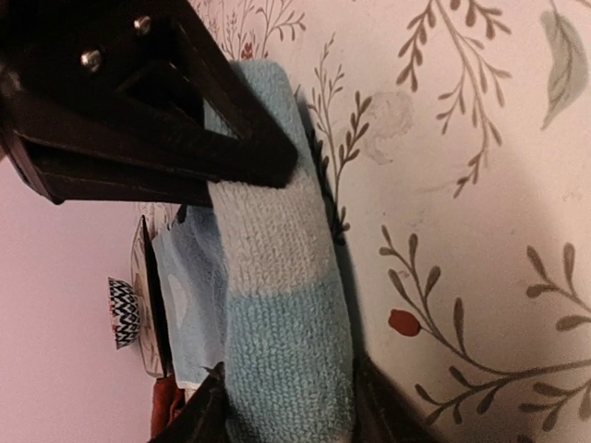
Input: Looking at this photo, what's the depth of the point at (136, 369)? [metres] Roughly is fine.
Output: 0.47 metres
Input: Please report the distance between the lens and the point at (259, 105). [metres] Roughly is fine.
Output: 0.09 metres
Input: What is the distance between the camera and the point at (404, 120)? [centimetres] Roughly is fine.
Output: 8 centimetres
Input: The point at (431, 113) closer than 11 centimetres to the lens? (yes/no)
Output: Yes
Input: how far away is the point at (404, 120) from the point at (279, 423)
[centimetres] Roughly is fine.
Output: 9 centimetres
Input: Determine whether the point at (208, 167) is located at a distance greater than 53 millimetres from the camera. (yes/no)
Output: Yes
